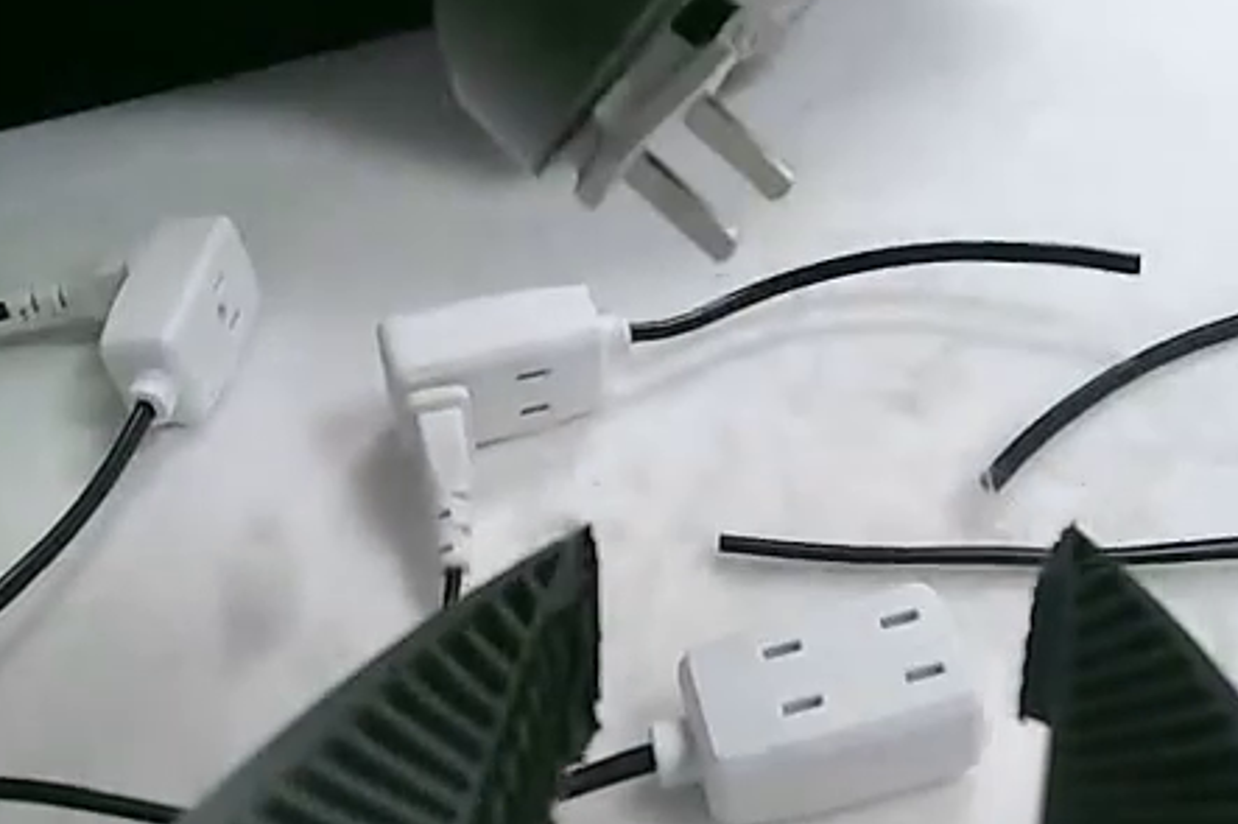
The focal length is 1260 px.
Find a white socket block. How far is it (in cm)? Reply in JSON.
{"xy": [831, 696], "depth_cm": 20.2}
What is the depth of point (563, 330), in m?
0.27
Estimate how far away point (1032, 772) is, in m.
0.20
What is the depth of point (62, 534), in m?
0.24
